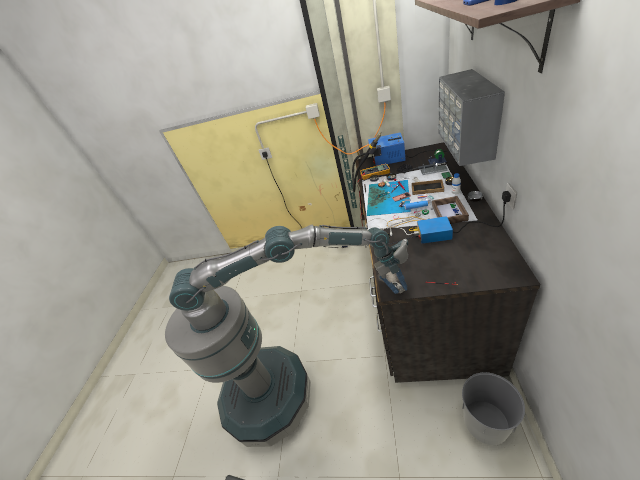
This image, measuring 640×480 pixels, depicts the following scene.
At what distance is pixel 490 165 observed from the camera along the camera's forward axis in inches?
58.12

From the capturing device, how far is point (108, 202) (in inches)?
101.39

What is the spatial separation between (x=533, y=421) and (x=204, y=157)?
8.487ft

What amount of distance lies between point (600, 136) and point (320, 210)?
2.008 meters

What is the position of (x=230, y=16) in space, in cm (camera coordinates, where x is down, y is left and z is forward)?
(-131.0, 52.5, 178.2)

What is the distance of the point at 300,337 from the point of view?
2114 mm

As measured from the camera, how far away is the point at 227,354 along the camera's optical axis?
4.081ft

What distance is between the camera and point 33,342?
1.891m

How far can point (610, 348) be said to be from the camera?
0.840 meters

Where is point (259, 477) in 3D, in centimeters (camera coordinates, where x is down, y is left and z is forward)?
(121.1, 30.8, 154.9)

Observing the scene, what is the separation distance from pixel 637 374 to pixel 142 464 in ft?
7.405

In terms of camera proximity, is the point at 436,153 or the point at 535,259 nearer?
the point at 535,259

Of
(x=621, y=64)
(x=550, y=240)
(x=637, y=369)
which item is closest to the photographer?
(x=621, y=64)

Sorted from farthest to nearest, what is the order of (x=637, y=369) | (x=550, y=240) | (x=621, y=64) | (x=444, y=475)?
(x=444, y=475)
(x=550, y=240)
(x=637, y=369)
(x=621, y=64)

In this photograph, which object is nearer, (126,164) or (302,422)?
(302,422)

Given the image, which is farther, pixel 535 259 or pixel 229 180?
pixel 229 180

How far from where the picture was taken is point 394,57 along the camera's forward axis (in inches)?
73.45

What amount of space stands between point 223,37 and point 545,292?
214.8cm

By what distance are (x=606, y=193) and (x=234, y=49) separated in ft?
6.543

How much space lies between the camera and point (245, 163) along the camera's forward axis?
238.5 centimetres

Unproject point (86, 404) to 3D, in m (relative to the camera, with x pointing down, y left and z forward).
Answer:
(1.148, 1.629, 2.121)

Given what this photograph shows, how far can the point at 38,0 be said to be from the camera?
1777mm

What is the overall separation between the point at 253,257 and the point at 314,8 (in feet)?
5.009
